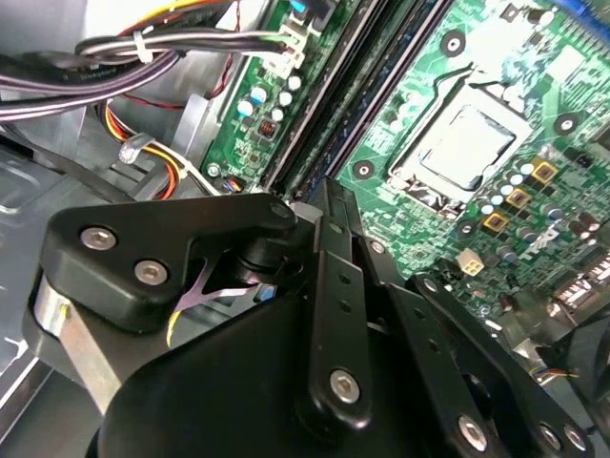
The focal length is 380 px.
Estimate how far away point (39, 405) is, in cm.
17.7
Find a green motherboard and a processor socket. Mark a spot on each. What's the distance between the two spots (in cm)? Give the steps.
Green motherboard: at (477, 171), depth ≈ 20.4 cm
Processor socket: at (469, 133), depth ≈ 19.4 cm
Gap across the image ≈ 2.0 cm
Depth gap = 20.4 - 19.4 = 1.0 cm
Straight-line distance = sqrt(gap across the image^2 + depth gap^2) = sqrt(2.0^2 + 1.0^2) = 2.2 cm
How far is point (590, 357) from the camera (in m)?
0.19
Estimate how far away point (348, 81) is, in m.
0.18
